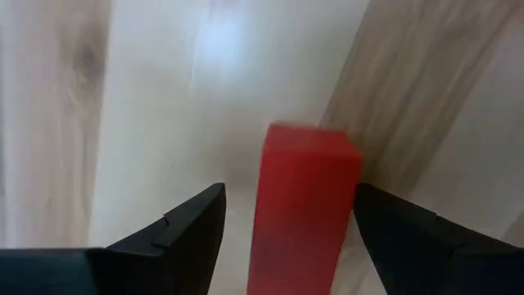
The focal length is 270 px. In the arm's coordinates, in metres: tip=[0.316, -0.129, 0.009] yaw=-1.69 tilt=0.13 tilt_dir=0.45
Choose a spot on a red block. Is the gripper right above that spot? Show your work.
Red block: pixel (303, 206)
Spot straight below the gripper: (288, 196)
Gap right in the picture ≈ 0.005 m
Gap up in the picture ≈ 0.006 m, after correcting for the viewing angle (in raw pixels, the point is below the landing spot)
Picture right, in the arm's axes = (cos(yaw), sin(yaw)) = (cos(-1.69), sin(-1.69)) = (-0.119, -0.993)
Picture up, in the arm's axes = (-sin(yaw), cos(yaw)) = (0.993, -0.119)
Move = gap right · picture right + gap up · picture up = 0.005 · (-0.119, -0.993) + 0.006 · (0.993, -0.119) = (0.005, -0.006) m
New position = tip + move = (0.316, -0.129) + (0.005, -0.006) = (0.321, -0.135) m
Length of the move = √(0.005² + (-0.006)²) = 0.008 m
Lined up (within 0.02 m)? 0.008 < 0.02, so yes
